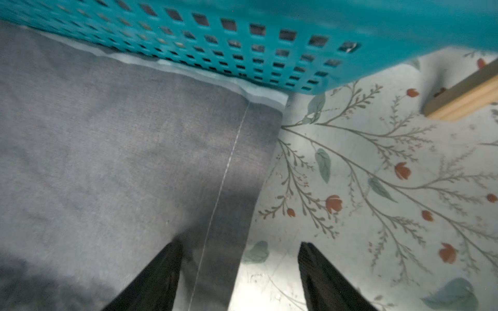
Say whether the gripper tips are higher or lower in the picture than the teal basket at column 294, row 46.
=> Lower.
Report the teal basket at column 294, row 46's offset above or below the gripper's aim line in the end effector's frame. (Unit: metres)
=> 0.092 up
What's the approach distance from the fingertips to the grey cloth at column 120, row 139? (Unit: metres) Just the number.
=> 0.029
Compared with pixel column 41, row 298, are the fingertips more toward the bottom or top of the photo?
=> Top.
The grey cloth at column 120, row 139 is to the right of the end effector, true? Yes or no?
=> No.
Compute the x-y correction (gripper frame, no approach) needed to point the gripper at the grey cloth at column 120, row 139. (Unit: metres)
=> 0.071 left and 0.050 up
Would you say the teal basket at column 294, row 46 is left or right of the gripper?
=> right
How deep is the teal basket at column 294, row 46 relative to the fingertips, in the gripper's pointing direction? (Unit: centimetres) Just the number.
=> 1.4
